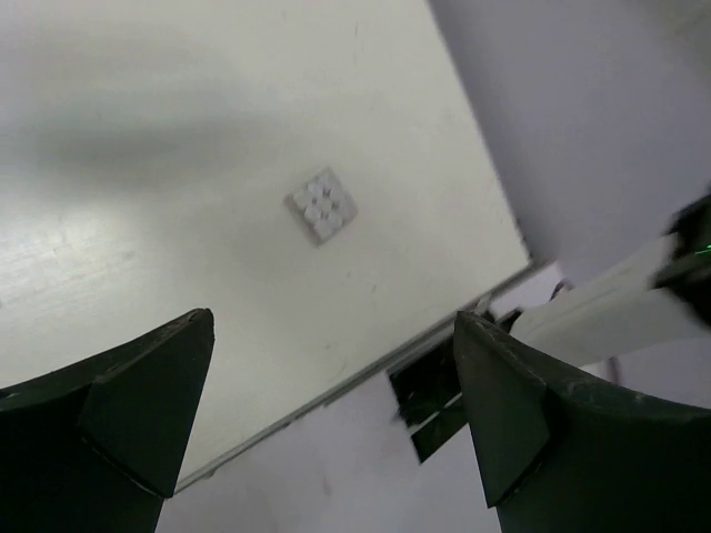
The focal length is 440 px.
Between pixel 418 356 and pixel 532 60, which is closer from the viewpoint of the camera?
pixel 418 356

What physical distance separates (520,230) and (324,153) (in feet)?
1.223

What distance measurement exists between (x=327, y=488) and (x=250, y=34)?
0.511 m

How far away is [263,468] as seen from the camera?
1.399 ft

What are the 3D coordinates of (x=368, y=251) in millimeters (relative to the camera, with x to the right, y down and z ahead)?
(26, -24, 537)

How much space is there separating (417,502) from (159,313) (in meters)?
0.364

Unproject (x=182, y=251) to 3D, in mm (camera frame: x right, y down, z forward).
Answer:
(-160, -19, 423)

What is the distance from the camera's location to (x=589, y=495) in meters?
0.067

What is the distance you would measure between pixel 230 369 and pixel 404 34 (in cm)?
52.5

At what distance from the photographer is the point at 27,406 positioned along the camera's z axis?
2.69 inches

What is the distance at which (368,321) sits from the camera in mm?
521

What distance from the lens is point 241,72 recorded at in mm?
487

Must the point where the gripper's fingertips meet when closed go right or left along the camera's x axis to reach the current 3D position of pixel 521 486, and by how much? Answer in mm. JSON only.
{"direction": "right", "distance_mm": 42}

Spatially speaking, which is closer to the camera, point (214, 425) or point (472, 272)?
point (214, 425)

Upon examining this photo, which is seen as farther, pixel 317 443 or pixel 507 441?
pixel 317 443

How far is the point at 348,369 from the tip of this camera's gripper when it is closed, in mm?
360

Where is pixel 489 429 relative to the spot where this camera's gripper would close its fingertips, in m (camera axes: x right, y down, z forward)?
(0.042, 0.024, -0.038)

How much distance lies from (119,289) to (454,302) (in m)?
0.410

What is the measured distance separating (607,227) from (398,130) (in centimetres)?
34.3

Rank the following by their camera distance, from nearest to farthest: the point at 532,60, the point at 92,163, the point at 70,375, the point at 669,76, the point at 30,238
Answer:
the point at 70,375 < the point at 30,238 < the point at 92,163 < the point at 669,76 < the point at 532,60

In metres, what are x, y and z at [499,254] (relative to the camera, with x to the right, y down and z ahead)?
(0.232, -0.024, 0.663)

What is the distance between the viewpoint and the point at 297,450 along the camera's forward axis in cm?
44.6

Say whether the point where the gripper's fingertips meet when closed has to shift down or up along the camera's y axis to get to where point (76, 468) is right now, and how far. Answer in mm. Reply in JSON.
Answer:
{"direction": "down", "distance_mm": 18}

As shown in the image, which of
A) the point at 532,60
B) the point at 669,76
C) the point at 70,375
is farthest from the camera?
the point at 532,60

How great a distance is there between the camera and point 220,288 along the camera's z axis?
1.432ft

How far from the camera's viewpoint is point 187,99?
1.475 ft

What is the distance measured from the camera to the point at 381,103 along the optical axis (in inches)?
23.13
